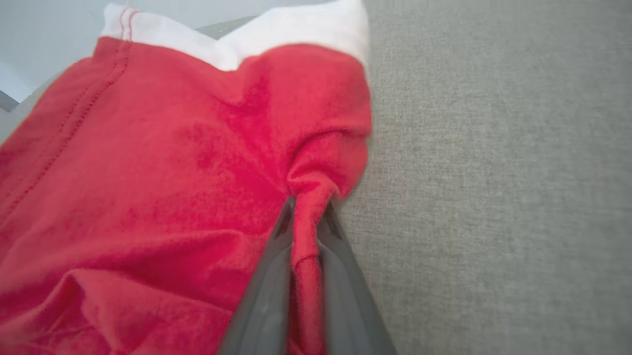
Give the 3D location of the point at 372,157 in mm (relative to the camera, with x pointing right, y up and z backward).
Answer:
(27, 19, -115)

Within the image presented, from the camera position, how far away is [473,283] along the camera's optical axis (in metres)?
0.080

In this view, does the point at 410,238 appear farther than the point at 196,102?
No

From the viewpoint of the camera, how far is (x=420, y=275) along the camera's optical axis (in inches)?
3.37

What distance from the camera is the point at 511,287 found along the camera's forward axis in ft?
0.253

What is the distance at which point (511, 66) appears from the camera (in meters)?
0.124

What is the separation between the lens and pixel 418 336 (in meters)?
0.077

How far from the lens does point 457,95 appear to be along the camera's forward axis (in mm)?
122

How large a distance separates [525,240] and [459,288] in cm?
2.9

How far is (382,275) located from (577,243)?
0.219 ft

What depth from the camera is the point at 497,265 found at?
8.1cm

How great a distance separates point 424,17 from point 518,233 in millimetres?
171

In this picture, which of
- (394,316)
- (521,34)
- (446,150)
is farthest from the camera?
(521,34)

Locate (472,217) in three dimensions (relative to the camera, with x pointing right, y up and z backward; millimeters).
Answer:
(60, -8, -91)

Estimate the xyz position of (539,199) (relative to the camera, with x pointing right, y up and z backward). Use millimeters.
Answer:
(84, -1, -88)

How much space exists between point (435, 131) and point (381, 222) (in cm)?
5.4

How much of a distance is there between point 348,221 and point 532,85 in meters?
0.114

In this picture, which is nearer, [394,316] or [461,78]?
[394,316]

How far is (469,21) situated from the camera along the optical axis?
157 mm

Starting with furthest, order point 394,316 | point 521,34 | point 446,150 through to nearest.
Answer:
point 521,34 → point 446,150 → point 394,316

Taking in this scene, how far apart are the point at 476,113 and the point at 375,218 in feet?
0.240

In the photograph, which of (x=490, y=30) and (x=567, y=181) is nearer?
(x=567, y=181)

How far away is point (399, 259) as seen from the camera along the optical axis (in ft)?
0.295
